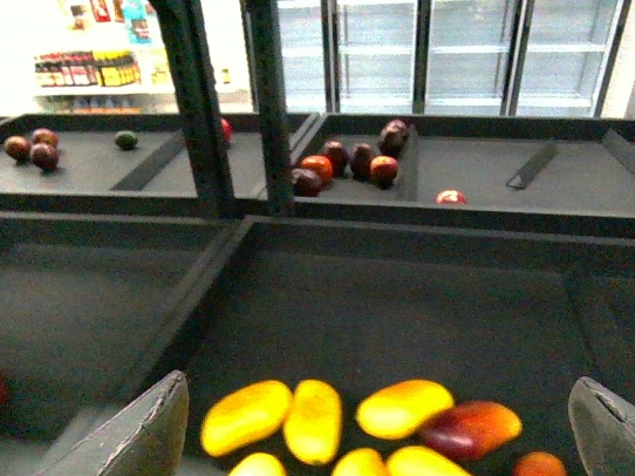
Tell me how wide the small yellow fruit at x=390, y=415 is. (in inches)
Roughly 2.4 in.
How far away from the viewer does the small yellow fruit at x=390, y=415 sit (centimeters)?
53.5 cm from the camera.
